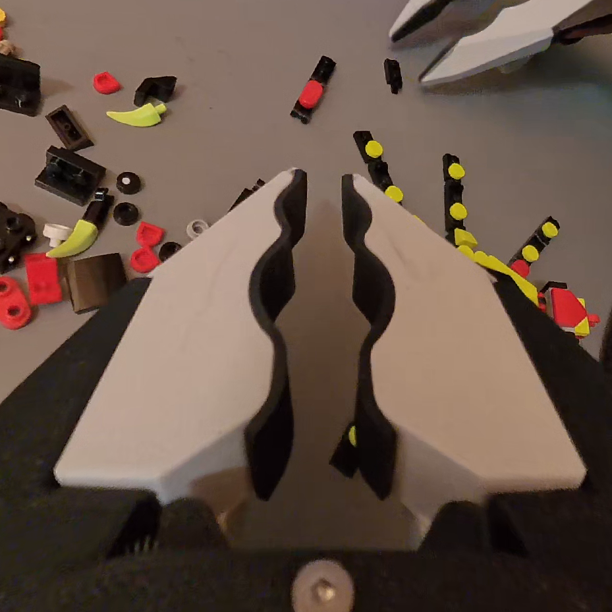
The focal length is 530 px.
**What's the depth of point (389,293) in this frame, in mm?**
The depth is 97 mm.

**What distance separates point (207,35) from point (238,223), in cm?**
Best guess: 15.9 cm.

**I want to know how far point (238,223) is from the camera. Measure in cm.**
It's 11.0 cm away.

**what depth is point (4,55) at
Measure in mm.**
Looks like 167 mm.

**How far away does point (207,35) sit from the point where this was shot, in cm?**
About 22.6 cm from the camera.

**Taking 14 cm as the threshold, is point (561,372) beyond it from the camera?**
no

